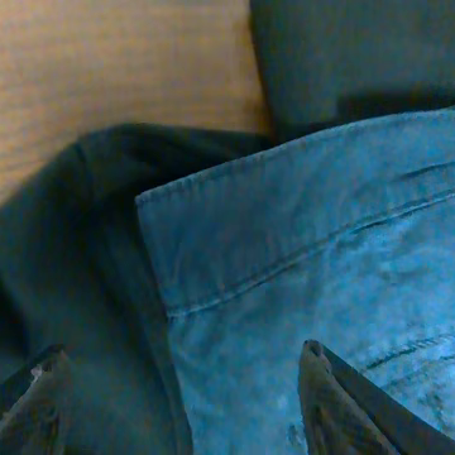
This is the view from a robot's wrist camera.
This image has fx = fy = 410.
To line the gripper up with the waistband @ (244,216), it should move 2.1 cm right and 1.6 cm up.
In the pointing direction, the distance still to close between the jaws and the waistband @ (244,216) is 5.6 cm.
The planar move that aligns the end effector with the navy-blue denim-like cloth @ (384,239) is 7.7 cm right and 0.2 cm up.
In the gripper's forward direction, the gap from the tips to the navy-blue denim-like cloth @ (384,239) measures 6.7 cm.
